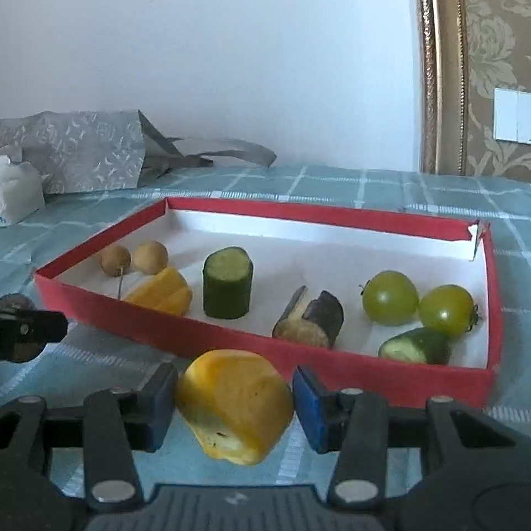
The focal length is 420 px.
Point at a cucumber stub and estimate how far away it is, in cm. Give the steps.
Location: (226, 269)
Edges: (228, 248), (228, 319)
Apparent span = 319 - 248 = 71 px
Actual span ~ 4.8 cm
Distance from the camera = focal length * actual span / apparent span = 420 * 4.8 / 71 = 28.4 cm
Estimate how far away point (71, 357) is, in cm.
25.7
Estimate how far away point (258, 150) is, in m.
0.638
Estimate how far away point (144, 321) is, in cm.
24.8
